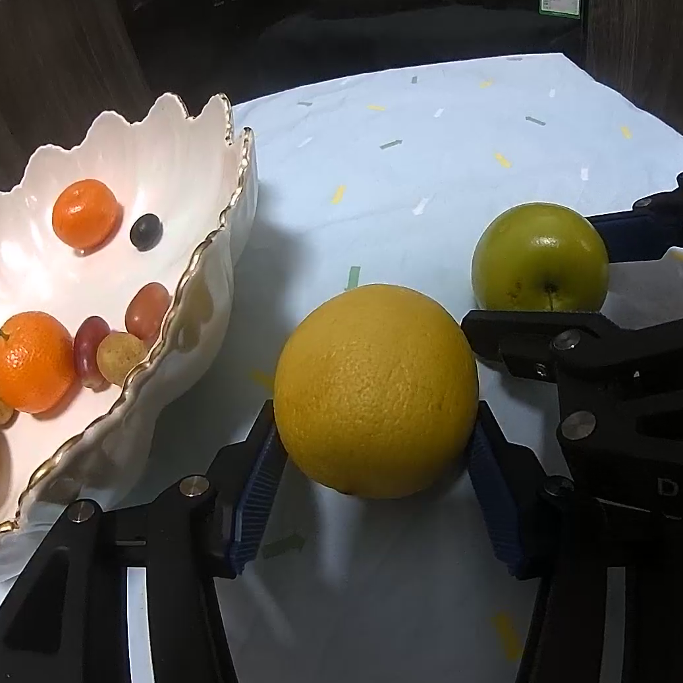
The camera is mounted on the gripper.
The photo shows the white scalloped bowl at (176, 166), relative to the green apple, on the left.
In image terms, the vertical direction the large yellow citrus must move to reach the white scalloped bowl at (176, 166) is up.
Against the large yellow citrus, in depth from the camera, the blueberry is farther.
To be in the horizontal centre of the wrist-camera image, the blueberry would need to be nudged to the right.
The photo shows the large yellow citrus, relative to the blueberry, on the right.
Vertical direction in the photo, the large yellow citrus to the green apple: up.
The vertical direction in the picture that takes the blueberry to the large yellow citrus is down.
